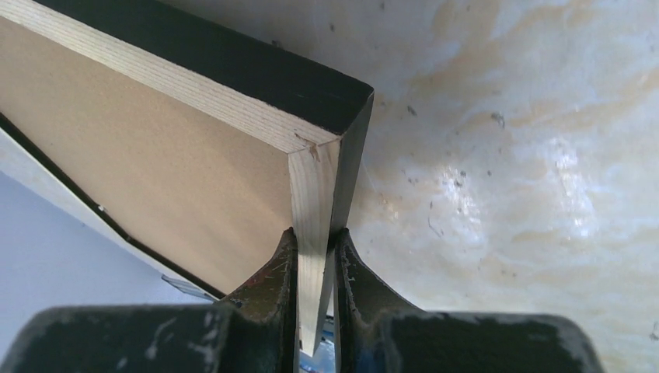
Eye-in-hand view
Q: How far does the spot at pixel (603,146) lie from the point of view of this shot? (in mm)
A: 105 mm
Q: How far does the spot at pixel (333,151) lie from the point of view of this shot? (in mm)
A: 87 mm
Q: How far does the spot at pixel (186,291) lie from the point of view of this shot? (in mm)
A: 828 mm
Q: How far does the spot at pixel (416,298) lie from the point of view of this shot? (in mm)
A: 264 mm
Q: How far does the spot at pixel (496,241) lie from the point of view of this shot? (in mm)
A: 166 mm
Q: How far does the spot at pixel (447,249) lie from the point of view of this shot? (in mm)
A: 192 mm
